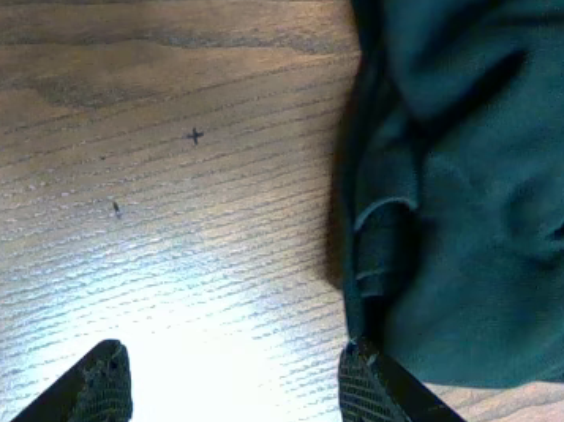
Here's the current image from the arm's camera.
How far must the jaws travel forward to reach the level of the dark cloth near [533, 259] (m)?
Looking down the gripper's axis, the fingertips are behind the dark cloth near [533, 259] by 0.082 m.
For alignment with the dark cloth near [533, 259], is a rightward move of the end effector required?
Yes
